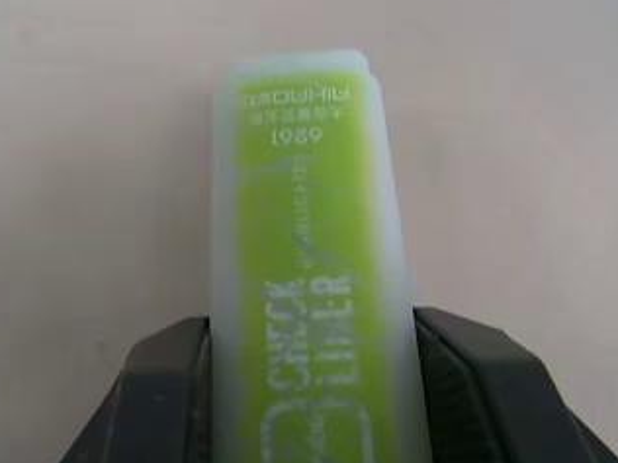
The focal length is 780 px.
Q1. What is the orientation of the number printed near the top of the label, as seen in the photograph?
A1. The number appears upside down.

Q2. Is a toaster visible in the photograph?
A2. No, it is not.

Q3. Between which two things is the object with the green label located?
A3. Between the two dark gripper fingers

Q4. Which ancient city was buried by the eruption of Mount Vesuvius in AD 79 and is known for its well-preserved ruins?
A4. Pompeii

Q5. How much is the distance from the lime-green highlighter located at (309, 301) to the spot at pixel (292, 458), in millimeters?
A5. 19 mm

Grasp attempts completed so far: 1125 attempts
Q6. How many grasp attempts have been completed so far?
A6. 1125 attempts

